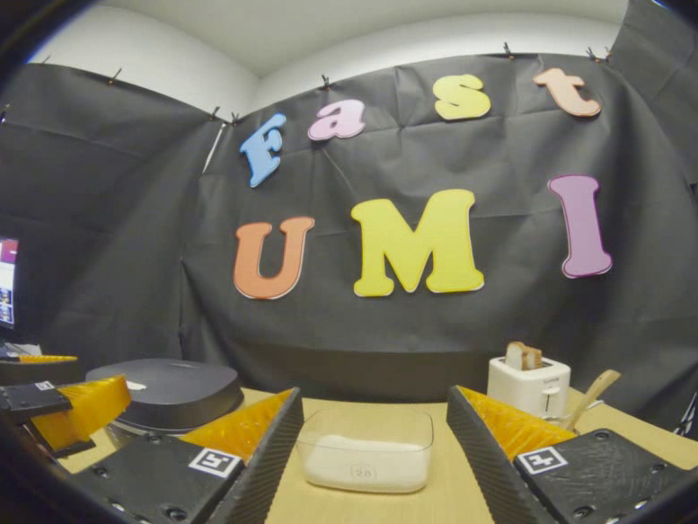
Question: For this image, determine the depth of the surface at (538,330).
Answer: 62.9cm

Question: Need depth of the surface at (189,331) from the camera.
Answer: 112.0cm

Question: From where the camera stands, is the surface at (482,296) or the surface at (235,375) closer?
Answer: the surface at (235,375)

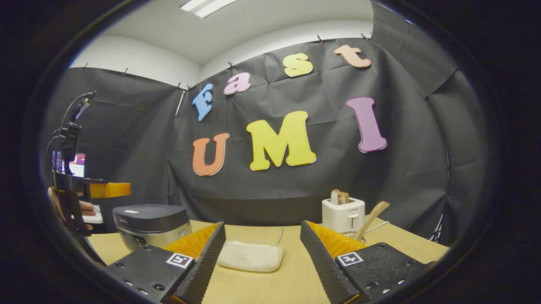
Question: For this image, determine the depth of the surface at (348,223).
Answer: 40.7cm

Question: Need depth of the surface at (268,54) from the camera.
Answer: 104.5cm

Question: From where the camera stands, is the surface at (305,197) or the surface at (163,124) closer?
Answer: the surface at (305,197)

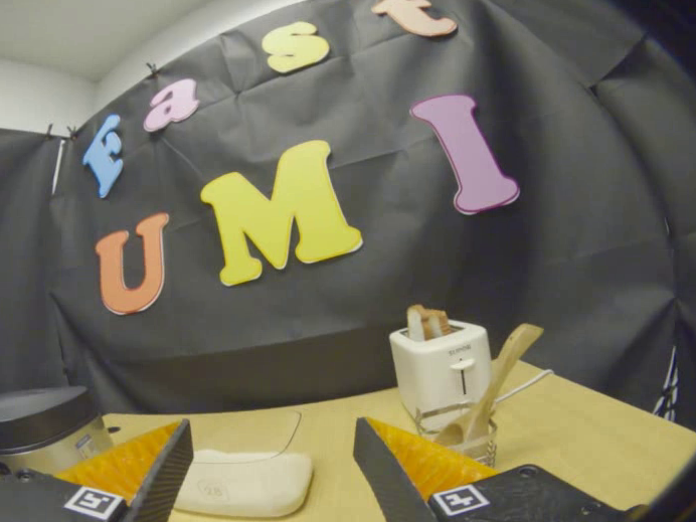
Question: For this image, determine the depth of the surface at (419,227).
Answer: 70.2cm

Question: Need depth of the surface at (515,143) from the camera.
Answer: 66.2cm

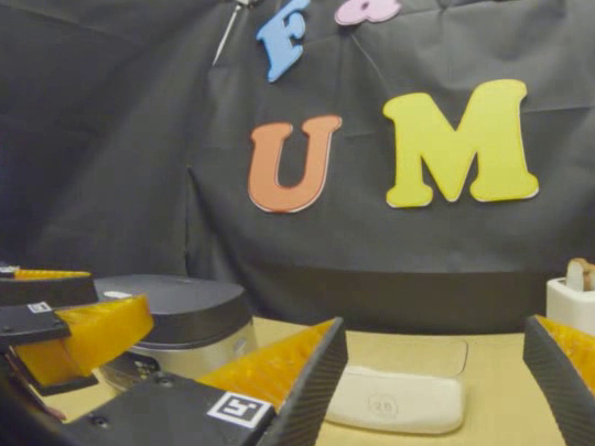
Question: For this image, determine the depth of the surface at (447,330).
Answer: 76.8cm

Question: Need depth of the surface at (161,327) from the camera.
Answer: 33.4cm

